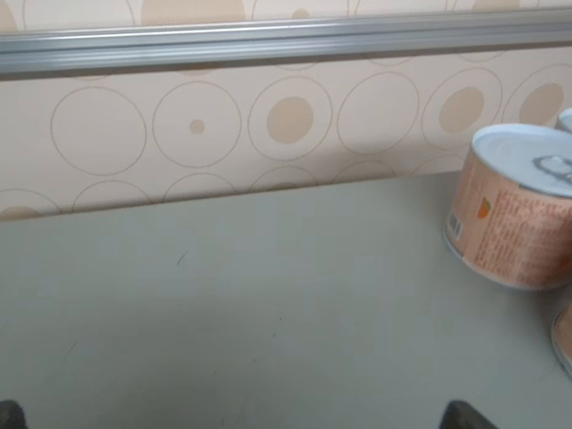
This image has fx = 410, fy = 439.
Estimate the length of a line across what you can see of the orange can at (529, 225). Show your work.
Real size ≈ 9.4 cm
Edge pixels: (510, 286), (560, 130)
Size in the image = sqrt((560 - 510)^2 + (286 - 130)^2) = 164 px
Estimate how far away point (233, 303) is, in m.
0.228
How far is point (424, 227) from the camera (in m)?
0.281
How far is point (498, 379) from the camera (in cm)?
19.0
